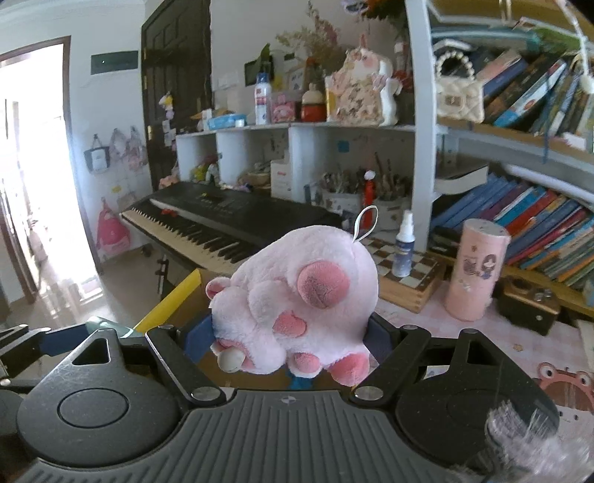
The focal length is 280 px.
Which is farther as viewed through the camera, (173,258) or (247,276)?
(173,258)

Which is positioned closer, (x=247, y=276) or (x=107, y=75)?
(x=247, y=276)

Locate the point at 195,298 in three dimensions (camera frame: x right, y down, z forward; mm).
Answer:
(-128, 71, 367)

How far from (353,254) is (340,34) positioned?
0.822 m

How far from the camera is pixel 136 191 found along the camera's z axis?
7.121ft

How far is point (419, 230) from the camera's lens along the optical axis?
536mm

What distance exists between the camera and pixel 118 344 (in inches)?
2.99

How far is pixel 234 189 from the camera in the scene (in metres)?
0.995

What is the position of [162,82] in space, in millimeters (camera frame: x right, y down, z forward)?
(-945, -1235, 1668)

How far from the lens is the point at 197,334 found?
0.103 m

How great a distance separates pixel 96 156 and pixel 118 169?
0.248 meters

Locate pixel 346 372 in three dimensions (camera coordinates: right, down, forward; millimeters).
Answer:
(26, 56, 112)

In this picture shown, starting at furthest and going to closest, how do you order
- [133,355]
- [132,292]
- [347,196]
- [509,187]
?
[132,292]
[347,196]
[509,187]
[133,355]

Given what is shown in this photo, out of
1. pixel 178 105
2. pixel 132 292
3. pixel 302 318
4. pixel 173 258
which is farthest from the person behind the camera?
pixel 132 292

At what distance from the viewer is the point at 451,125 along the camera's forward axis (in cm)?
42.6

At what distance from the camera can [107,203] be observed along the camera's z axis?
6.579 feet

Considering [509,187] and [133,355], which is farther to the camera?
[509,187]

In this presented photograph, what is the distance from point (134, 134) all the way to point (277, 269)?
98.73 inches

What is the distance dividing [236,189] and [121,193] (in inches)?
65.98

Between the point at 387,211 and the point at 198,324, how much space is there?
0.704 metres

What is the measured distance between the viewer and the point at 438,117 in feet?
1.441

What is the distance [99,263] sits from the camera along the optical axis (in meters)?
2.070

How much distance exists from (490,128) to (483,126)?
15 millimetres
